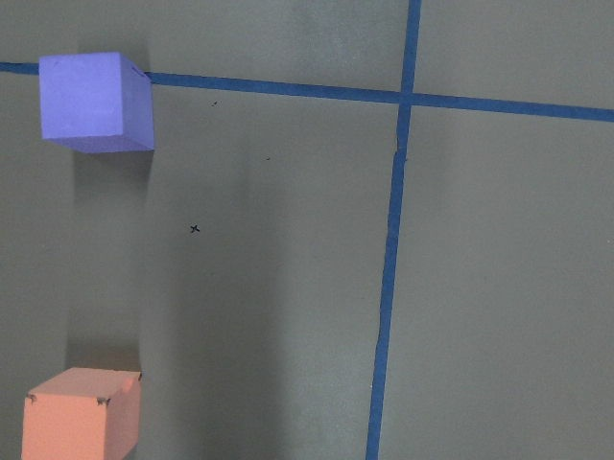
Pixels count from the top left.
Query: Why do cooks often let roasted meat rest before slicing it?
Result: Resting helps the meat hold on to its juices when it is cut.
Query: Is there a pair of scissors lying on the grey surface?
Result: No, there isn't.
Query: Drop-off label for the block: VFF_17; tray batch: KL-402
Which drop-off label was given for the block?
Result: The drop-off label for the block is VFF_17.
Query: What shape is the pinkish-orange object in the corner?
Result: It is shaped like a cube.
Query: How far does the spot at (499,287) lie from the point of view of this shot? Measure in inches.
Result: 14.5 inches.
Query: I'd like to know the distance between the spot at (499,287) and the purple foam cube at (96,100). Measure in inches.
Result: 13.5 inches.
Query: Is the separation between the purple foam cube at (96,100) and the camera under 6 inches? Yes or no?
Result: No.
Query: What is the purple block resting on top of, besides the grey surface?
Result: The purple block is sitting on part of a blue line.
